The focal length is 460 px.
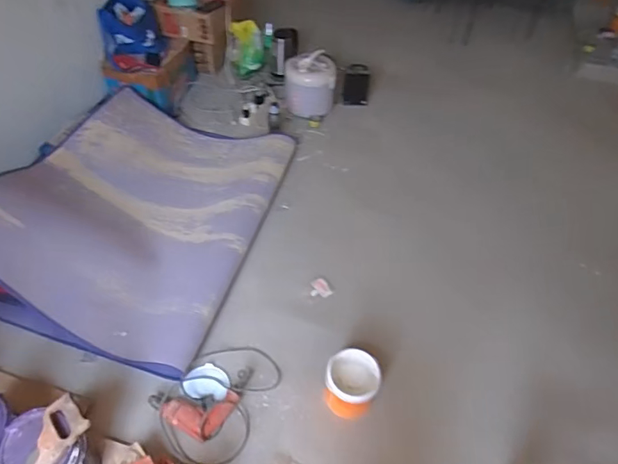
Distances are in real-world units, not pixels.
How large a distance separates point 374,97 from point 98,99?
55.91 inches

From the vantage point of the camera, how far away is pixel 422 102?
2.523 meters

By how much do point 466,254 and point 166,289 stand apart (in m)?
1.337

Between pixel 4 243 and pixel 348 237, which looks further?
pixel 348 237

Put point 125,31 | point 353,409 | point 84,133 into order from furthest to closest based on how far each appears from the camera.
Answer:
point 125,31 > point 84,133 > point 353,409

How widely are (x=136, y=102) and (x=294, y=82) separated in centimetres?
75.0

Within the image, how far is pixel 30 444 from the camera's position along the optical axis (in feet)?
3.704

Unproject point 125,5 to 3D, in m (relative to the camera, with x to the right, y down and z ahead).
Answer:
(-0.859, -1.058, 2.149)

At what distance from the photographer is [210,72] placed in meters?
2.562

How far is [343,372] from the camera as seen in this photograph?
1392mm

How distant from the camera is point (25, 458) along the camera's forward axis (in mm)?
1111

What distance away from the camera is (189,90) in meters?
2.407

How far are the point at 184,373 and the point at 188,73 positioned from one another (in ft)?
5.314

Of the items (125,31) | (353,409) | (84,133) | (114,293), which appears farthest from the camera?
(125,31)

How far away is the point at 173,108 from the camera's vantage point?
229.7 centimetres

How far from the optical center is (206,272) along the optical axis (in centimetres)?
163.1

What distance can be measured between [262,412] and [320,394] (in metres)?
0.187

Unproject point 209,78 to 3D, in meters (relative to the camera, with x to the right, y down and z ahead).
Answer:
(-0.544, -0.835, 2.505)

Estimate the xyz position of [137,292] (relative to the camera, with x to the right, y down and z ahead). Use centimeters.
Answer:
(-58.9, 20.8, 157.9)

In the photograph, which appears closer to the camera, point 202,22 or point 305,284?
point 305,284

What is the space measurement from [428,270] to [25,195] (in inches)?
62.22

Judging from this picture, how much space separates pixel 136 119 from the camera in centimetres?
205.6
